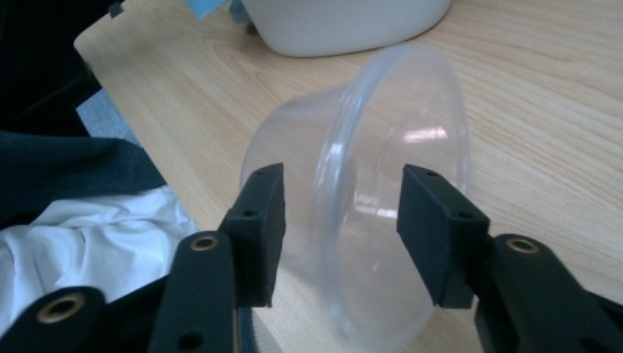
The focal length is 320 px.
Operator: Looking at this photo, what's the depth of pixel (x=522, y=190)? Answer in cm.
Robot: About 17.7 cm.
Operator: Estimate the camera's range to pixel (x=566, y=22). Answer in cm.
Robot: About 22.6 cm.
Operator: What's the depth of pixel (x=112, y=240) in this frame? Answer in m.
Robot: About 0.278 m.
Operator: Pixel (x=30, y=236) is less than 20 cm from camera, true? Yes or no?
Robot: No.
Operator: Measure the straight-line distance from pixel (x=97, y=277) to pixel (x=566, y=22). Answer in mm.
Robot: About 393 mm.
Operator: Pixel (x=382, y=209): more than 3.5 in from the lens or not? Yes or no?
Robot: Yes.
